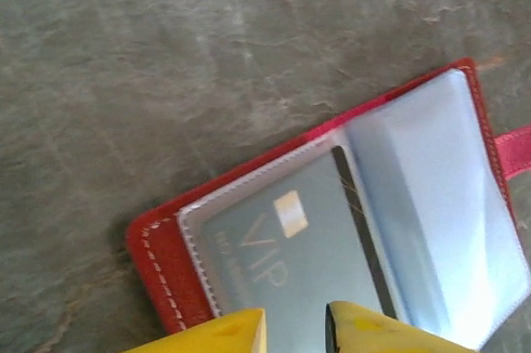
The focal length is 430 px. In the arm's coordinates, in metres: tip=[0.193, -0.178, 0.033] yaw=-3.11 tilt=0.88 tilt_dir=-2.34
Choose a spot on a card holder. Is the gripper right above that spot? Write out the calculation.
Card holder: pixel (427, 200)
Where the gripper would land: (251, 312)
Offset right in the picture ≈ 0.069 m
Offset up in the picture ≈ 0.029 m
Picture right, in the arm's axes = (cos(yaw), sin(yaw)) = (cos(-3.11), sin(-3.11)) = (-1.000, -0.032)
Picture up, in the arm's axes = (-sin(yaw), cos(yaw)) = (0.032, -1.000)
Move = offset right × picture right + offset up × picture up = 0.069 × (-1.000, -0.032) + 0.029 × (0.032, -1.000) = (-0.068, -0.031) m
Target = tip + move = (0.193, -0.178) + (-0.068, -0.031) = (0.125, -0.209) m
Length of the move = √((-0.068)² + (-0.031)²) = 0.075 m
Lined up (within 0.02 m)? 0.075 ≥ 0.02, so no
